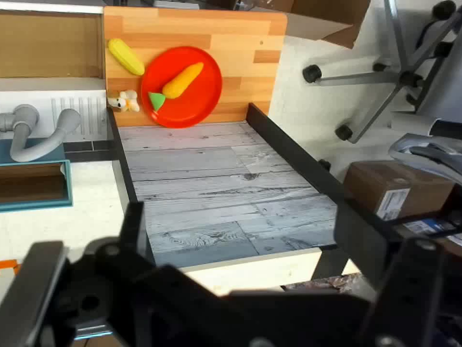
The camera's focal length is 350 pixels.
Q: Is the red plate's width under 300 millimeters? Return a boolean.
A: True
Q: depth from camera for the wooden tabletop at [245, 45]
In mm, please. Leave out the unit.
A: 771
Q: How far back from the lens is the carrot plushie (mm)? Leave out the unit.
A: 759
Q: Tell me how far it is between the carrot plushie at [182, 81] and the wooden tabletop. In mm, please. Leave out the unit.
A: 161
